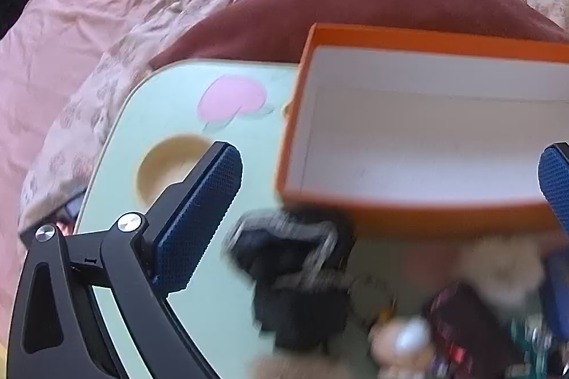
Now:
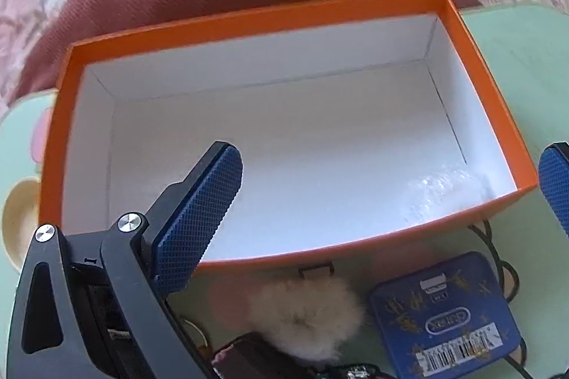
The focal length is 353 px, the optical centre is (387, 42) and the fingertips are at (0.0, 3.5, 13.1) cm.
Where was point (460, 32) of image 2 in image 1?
out of view
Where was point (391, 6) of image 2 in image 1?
[565, 55]
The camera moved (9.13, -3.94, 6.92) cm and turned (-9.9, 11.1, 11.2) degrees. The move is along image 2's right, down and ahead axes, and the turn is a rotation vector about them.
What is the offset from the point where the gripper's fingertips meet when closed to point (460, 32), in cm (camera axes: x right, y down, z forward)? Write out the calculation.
Same point in image 1: out of view, so can't triangulate
Estimated depth: about 19.8 cm
Right of the camera = (x - centre x) * depth / focal length = (460 - 387) * 19.8 / 353 = 4.1 cm
Down from the camera = (y - centre y) * depth / focal length = (32 - 42) * 19.8 / 353 = -0.6 cm
From the fingertips = (right, down, depth) - fingertips = (4.1, -0.6, 19.8) - (0.0, 3.5, 13.1) = (4.1, -4.1, 6.7) cm
Between the fingers? no
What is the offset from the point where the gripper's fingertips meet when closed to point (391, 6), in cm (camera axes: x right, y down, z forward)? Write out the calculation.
Same point in image 1: (565, 55)
Lens distortion: too large to triangulate
Estimated depth: about 20.3 cm
Right of the camera = (x - centre x) * depth / focal length = (391 - 387) * 20.3 / 353 = 0.2 cm
Down from the camera = (y - centre y) * depth / focal length = (6 - 42) * 20.3 / 353 = -2.1 cm
From the fingertips = (right, down, depth) - fingertips = (0.2, -2.1, 20.3) - (0.0, 3.5, 13.1) = (0.2, -5.6, 7.2) cm
Between the fingers? no
